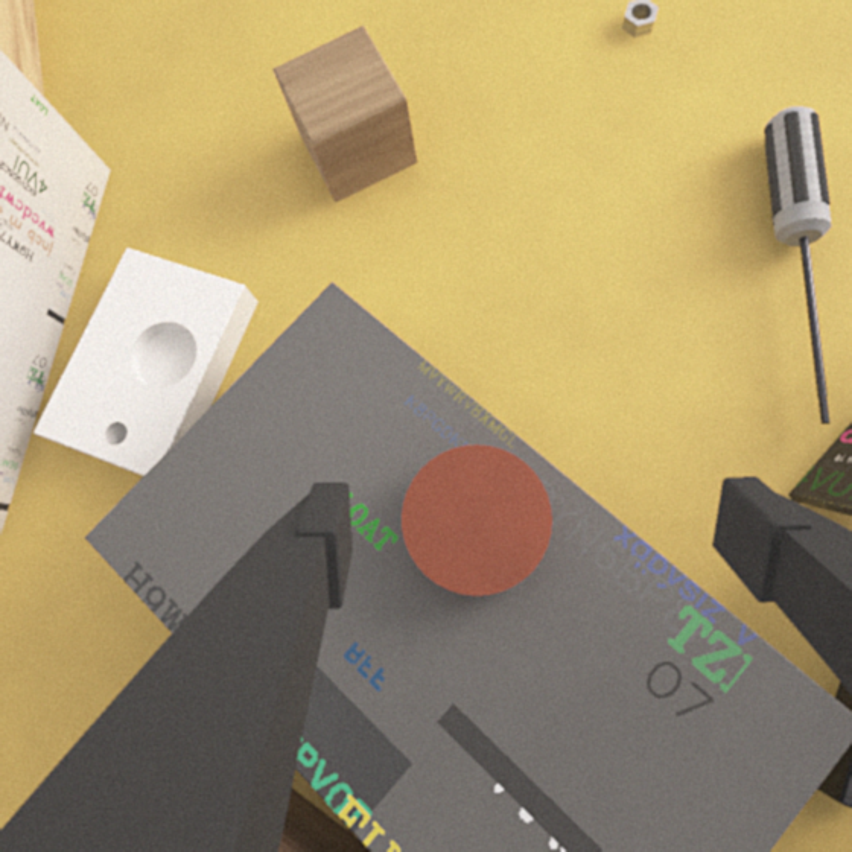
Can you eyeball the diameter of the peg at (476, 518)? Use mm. about 43 mm
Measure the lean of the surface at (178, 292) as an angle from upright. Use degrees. about 90°
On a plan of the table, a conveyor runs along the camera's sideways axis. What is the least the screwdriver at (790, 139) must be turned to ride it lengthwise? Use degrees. about 88°
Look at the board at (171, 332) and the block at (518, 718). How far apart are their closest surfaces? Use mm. about 10 mm
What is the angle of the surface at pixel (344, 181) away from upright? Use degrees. about 0°
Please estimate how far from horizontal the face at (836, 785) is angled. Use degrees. about 89°
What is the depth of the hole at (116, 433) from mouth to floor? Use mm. about 9 mm
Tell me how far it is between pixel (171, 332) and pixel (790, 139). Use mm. about 252 mm
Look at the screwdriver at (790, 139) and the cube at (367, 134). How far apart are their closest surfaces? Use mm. about 139 mm
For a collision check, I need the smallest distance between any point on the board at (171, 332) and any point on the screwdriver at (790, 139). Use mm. about 206 mm
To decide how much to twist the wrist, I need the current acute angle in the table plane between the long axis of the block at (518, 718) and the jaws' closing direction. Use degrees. about 43°
